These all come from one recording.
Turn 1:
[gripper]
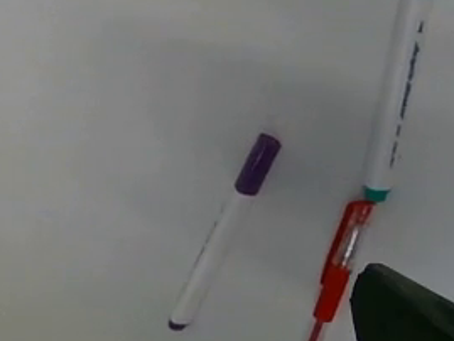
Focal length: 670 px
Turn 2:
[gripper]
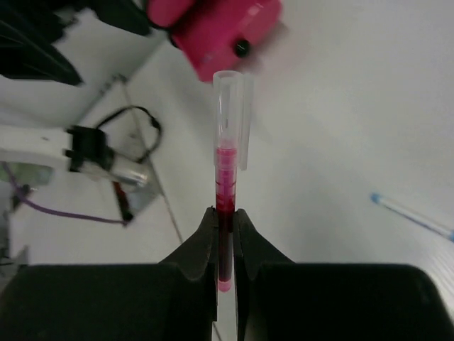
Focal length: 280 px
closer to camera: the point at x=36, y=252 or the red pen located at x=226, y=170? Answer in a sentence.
Comparing the point at x=36, y=252 and the red pen located at x=226, y=170, the smaller distance from the camera belongs to the red pen located at x=226, y=170.

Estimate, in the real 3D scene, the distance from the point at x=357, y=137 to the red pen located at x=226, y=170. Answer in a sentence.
The direct distance between the point at x=357, y=137 and the red pen located at x=226, y=170 works out to 0.338 m.

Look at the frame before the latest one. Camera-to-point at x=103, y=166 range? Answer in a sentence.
From the lens, the point at x=103, y=166 is about 0.375 m away.

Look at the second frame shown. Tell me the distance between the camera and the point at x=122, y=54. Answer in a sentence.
The camera depth at the point at x=122, y=54 is 0.779 m.

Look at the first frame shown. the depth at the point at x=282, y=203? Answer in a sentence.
In camera coordinates, the point at x=282, y=203 has a depth of 0.335 m.

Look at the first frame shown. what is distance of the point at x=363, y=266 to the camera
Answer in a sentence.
The depth of the point at x=363, y=266 is 0.324 m.

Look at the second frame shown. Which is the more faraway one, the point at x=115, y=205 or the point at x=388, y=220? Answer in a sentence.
Of the point at x=115, y=205 and the point at x=388, y=220, the one sitting further away is the point at x=115, y=205.

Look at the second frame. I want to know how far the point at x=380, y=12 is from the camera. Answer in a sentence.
The camera is separated from the point at x=380, y=12 by 0.428 m.

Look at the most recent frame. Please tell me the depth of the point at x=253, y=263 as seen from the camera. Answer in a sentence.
The point at x=253, y=263 has a depth from the camera of 0.078 m.

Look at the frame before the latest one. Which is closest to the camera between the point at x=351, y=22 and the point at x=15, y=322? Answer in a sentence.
Weighing the point at x=351, y=22 against the point at x=15, y=322 for camera distance, the nearer is the point at x=351, y=22.

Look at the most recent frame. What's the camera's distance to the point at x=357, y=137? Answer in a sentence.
The camera is separated from the point at x=357, y=137 by 0.399 m.

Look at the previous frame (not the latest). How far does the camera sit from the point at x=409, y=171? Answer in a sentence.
The camera is separated from the point at x=409, y=171 by 0.307 m.

